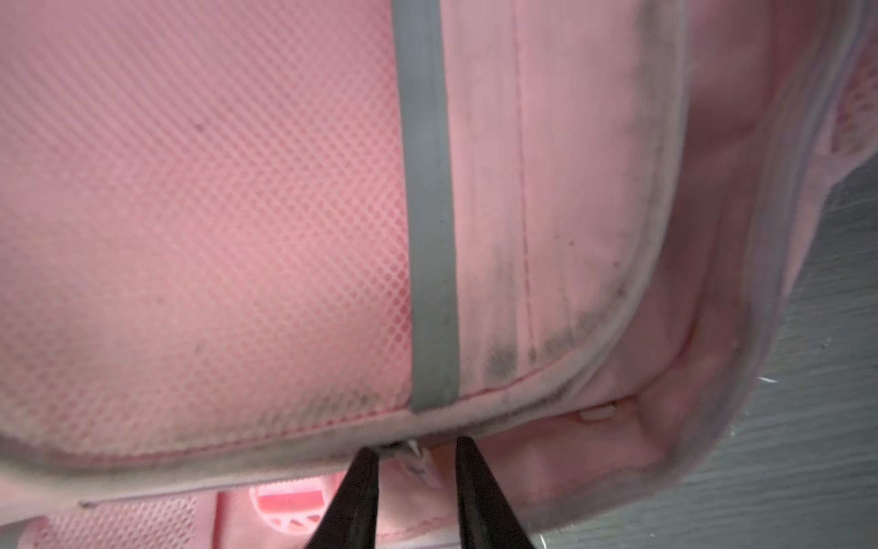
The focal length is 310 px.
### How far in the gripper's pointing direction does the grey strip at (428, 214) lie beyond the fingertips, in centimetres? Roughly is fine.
1 cm

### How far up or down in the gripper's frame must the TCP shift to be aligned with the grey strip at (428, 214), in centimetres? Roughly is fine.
up: 7 cm

